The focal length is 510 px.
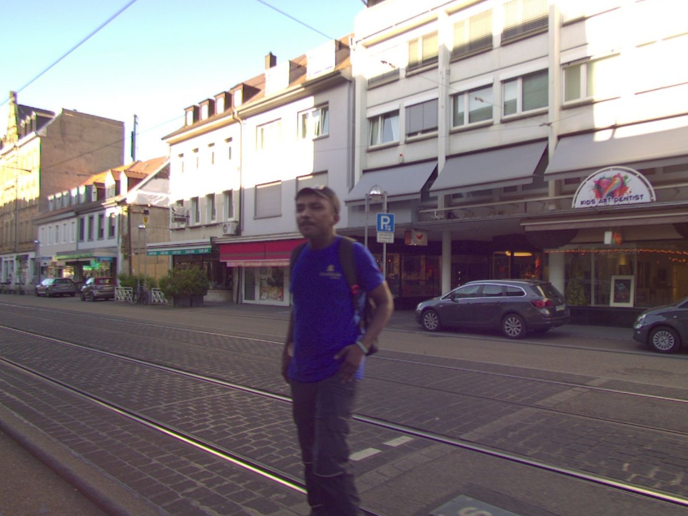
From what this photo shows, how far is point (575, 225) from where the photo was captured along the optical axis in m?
14.2

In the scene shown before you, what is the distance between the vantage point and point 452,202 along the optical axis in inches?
769

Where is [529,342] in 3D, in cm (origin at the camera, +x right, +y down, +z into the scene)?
(477, 210, 1253)

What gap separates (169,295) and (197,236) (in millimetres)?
7388

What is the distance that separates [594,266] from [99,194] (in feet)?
142

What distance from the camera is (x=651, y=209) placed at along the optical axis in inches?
501

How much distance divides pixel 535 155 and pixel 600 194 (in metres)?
3.07

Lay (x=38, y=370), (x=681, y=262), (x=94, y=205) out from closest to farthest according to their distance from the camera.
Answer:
(x=38, y=370) → (x=681, y=262) → (x=94, y=205)

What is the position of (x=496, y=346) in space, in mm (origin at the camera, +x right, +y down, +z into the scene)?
(3716, 2077, 11950)

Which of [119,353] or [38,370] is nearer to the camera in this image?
[38,370]

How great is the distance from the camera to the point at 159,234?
4324 cm

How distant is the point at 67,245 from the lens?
5020 cm

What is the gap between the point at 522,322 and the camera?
12527 millimetres

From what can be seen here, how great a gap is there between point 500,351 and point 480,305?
8.91 ft

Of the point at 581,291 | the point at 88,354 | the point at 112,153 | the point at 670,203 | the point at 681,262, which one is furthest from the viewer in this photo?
the point at 112,153

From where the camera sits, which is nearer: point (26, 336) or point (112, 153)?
point (26, 336)

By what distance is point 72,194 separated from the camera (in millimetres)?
59742

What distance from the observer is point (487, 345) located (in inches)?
473

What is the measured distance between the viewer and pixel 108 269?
4480 centimetres

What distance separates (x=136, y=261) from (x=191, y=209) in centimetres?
850

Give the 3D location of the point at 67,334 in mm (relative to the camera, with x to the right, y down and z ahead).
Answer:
(-7133, 1929, 13828)

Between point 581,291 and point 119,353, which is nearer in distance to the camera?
point 119,353

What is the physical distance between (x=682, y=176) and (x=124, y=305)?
2721 centimetres
